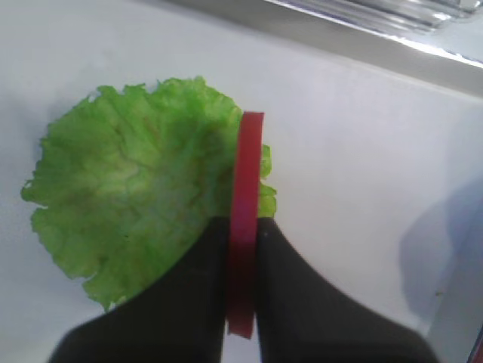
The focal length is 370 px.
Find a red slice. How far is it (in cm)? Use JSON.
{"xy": [240, 299], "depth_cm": 10.7}
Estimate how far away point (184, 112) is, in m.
0.183
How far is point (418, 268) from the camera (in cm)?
20.9
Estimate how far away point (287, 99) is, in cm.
19.4
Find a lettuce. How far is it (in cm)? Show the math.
Location: (133, 174)
Edges: (49, 251), (222, 94)
Size in the image = sqrt((222 - 49)^2 + (251 - 94)^2) = 234 px
Physical size ≈ 12.0 cm
Depth = focal length * physical size / size in the image = 370 * 12.0 / 234 = 19.0 cm
